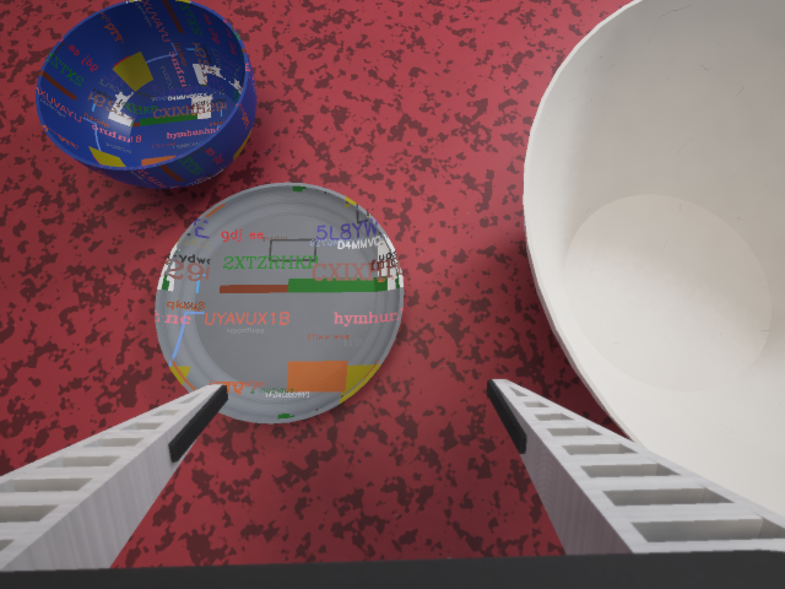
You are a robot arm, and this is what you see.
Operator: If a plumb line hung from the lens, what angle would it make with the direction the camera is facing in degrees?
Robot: 14
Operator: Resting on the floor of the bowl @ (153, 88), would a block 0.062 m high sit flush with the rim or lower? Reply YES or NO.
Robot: NO
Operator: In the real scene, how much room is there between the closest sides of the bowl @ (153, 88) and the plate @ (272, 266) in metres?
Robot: 0.014
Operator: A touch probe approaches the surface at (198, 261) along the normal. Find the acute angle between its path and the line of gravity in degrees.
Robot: 28
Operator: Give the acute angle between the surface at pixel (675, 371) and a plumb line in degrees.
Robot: 90
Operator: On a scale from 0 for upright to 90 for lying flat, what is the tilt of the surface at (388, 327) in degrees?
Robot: 52
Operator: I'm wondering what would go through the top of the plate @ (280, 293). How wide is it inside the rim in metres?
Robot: 0.131
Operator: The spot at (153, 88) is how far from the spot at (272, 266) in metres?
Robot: 0.145
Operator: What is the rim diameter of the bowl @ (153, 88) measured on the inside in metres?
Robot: 0.106
